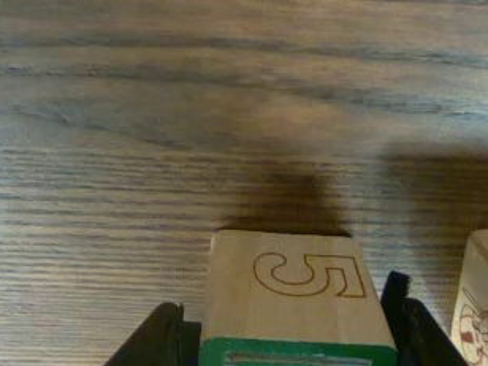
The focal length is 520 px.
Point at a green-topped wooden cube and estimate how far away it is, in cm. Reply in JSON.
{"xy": [298, 346], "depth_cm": 7.6}
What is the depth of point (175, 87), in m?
0.093
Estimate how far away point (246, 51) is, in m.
0.091
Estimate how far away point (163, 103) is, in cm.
9.4
